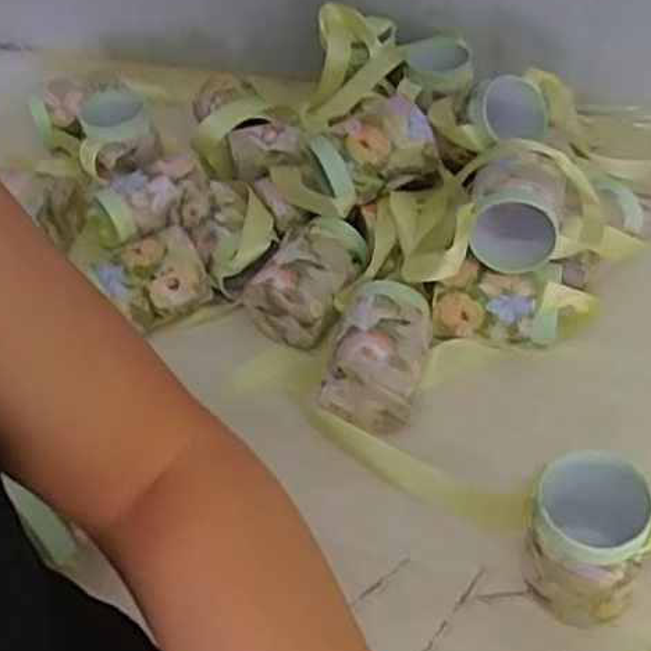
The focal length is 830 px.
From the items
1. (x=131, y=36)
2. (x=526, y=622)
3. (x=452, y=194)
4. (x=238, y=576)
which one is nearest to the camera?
(x=238, y=576)

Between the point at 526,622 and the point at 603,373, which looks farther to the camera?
the point at 603,373

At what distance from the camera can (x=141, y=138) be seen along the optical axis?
0.816m

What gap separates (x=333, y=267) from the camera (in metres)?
0.676

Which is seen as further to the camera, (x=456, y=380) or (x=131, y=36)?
(x=131, y=36)

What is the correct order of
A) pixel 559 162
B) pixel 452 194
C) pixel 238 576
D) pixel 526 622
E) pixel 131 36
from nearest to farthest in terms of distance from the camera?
1. pixel 238 576
2. pixel 526 622
3. pixel 559 162
4. pixel 452 194
5. pixel 131 36

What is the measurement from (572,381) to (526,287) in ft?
0.289

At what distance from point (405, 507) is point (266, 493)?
0.931 feet

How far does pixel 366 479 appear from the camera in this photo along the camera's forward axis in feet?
1.998

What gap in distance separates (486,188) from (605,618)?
11.98 inches

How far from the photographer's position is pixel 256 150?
2.584 ft

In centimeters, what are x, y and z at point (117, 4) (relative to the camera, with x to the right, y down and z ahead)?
(-25.8, -39.8, 101.6)

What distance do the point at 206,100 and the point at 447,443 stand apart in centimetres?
47.1

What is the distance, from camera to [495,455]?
2.006 ft

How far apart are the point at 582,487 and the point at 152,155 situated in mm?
517

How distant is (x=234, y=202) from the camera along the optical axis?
2.424 ft

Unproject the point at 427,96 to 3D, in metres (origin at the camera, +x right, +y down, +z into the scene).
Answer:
(0.100, -0.223, 0.789)

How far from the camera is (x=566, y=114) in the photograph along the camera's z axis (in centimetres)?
79.7

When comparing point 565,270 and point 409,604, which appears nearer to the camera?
point 409,604

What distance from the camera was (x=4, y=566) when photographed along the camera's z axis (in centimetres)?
30.1

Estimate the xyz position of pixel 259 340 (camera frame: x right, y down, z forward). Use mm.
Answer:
(-57, 12, 724)

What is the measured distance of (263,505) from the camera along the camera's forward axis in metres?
0.326

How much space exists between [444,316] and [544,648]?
0.819 ft
